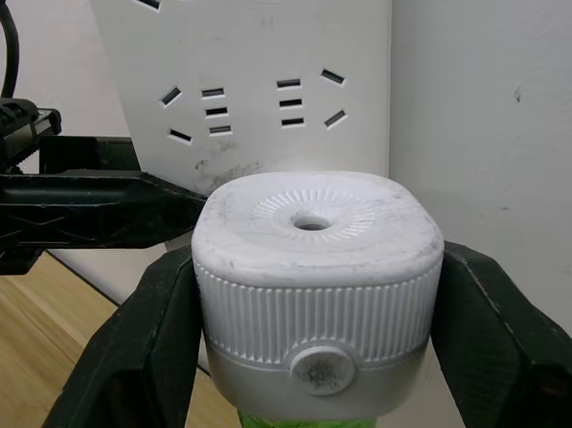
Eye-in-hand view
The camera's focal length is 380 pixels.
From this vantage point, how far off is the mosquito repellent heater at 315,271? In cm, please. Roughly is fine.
7 cm

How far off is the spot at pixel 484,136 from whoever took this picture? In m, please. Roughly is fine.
0.13 m

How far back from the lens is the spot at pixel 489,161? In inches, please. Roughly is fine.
5 in

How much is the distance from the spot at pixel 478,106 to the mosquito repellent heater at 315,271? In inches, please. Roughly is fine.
4 in

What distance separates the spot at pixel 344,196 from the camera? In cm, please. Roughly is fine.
10 cm

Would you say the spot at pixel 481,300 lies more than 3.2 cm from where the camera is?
Yes

